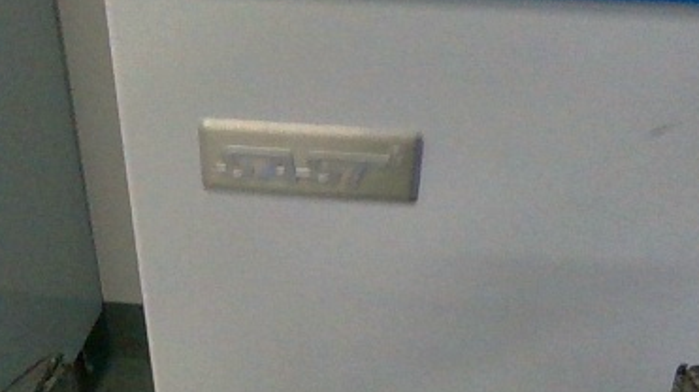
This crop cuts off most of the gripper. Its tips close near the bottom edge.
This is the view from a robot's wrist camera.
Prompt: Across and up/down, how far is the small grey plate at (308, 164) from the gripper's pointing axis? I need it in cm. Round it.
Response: The in-plane displacement from the gripper axis to the small grey plate at (308, 164) amounts to 1 centimeter to the left and 4 centimeters down.

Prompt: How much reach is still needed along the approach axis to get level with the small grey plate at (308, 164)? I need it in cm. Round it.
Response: The small grey plate at (308, 164) is 15 centimeters ahead.

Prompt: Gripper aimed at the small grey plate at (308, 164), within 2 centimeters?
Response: no

